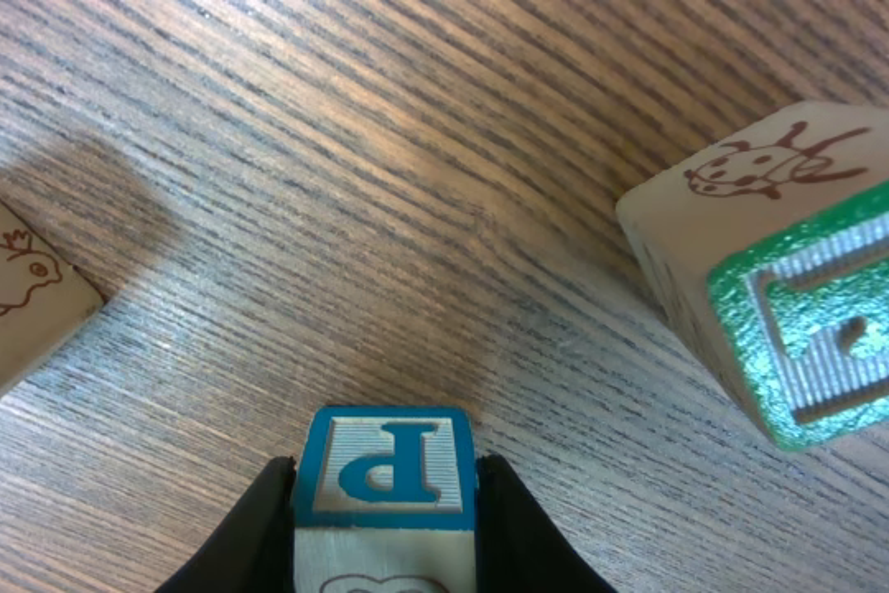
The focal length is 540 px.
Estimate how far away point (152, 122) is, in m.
0.09
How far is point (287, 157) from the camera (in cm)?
8.5
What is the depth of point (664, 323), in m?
0.09
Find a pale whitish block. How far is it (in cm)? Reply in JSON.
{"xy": [777, 214], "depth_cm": 5.7}
